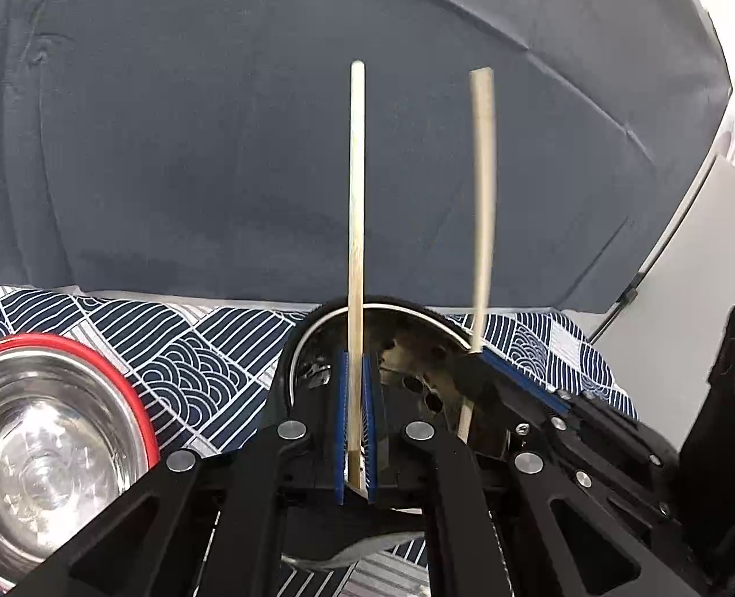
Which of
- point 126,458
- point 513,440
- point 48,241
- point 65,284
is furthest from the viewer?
point 65,284

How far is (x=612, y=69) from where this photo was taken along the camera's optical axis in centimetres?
24.7

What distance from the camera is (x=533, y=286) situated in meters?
0.488

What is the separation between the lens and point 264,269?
313mm

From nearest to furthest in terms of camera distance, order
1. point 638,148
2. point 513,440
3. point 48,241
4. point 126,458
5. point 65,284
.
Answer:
point 513,440, point 126,458, point 48,241, point 65,284, point 638,148

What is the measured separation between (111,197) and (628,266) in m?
0.805

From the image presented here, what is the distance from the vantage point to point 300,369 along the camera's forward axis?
13.4cm

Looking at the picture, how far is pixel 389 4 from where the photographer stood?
0.173 meters

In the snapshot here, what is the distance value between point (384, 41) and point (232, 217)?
0.177 meters

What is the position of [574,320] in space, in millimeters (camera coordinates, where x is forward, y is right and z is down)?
(576, 383, 46)

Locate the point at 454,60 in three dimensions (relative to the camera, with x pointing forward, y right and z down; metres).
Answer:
(0.216, 0.068, -0.176)

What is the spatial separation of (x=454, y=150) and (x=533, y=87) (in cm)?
9.9

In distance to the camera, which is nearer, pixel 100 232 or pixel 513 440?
pixel 513 440

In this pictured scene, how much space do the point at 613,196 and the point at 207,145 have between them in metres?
0.494

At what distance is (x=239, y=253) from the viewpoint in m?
0.291

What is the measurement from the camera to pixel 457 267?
0.396 m

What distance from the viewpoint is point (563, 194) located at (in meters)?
0.361

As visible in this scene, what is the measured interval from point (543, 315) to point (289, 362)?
52.4 cm

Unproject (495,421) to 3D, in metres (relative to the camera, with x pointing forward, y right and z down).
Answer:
(0.122, 0.048, 0.047)

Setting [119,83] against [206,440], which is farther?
[206,440]

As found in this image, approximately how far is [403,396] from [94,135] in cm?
25.4

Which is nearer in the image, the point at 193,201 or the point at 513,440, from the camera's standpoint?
the point at 513,440

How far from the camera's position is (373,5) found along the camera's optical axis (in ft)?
0.564
